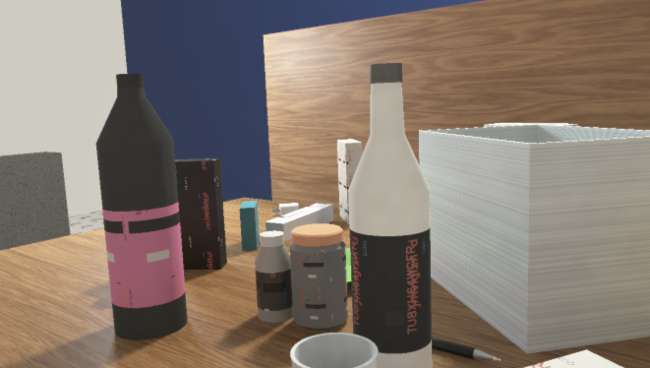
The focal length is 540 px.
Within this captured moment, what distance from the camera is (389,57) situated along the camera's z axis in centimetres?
137.3

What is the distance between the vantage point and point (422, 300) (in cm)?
49.8

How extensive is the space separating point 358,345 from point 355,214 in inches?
4.63

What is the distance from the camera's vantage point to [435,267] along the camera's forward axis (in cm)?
80.4

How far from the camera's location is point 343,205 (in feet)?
4.04

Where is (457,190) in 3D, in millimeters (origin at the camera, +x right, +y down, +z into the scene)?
(173, 8, 709)

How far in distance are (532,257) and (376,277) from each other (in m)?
0.18

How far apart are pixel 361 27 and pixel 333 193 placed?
0.46 metres

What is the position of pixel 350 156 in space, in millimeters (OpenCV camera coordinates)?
(55, -58, 1172)

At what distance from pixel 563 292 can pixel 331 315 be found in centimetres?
25.6

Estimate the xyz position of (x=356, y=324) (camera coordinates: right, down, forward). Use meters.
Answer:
(0.030, 0.133, 0.517)

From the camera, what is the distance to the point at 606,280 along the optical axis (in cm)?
57.9

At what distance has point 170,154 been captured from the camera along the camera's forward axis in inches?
25.40

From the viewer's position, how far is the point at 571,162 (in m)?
0.55

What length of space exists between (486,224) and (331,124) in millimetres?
922

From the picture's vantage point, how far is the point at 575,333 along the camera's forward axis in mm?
580

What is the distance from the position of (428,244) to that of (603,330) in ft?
0.80

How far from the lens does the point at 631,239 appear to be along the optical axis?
578 mm
